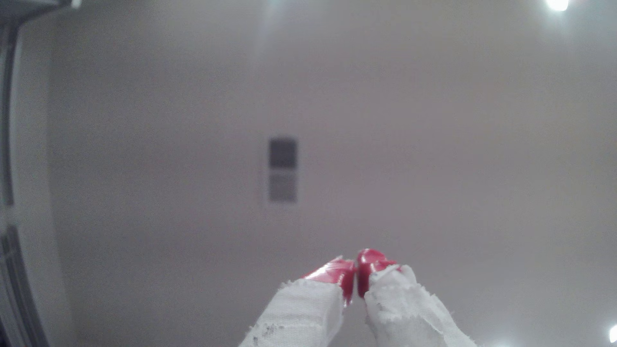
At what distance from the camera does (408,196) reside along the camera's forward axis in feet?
3.73

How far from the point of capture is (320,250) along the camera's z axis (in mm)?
1182

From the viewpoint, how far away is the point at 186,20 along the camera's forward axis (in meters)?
1.08

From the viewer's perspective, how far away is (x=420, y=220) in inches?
45.14

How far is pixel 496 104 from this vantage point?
1.07 m

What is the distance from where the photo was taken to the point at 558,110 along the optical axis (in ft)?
3.46

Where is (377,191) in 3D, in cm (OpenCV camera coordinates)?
(15.3, 2.7, 114.1)

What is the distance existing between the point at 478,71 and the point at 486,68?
31mm

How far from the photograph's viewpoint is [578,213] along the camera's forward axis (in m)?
1.11

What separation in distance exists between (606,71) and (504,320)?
39.08 inches

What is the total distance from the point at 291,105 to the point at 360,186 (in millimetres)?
304

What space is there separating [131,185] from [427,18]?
1077 mm

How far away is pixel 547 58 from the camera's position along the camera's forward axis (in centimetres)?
102.5

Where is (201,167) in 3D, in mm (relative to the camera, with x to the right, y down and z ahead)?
(-373, -43, 1160)

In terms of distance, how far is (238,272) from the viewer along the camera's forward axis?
1210 mm

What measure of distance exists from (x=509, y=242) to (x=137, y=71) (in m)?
1.33

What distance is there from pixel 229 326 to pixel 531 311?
1079 mm

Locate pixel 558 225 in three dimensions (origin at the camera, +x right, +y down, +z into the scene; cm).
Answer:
(79.8, 15.0, 112.2)
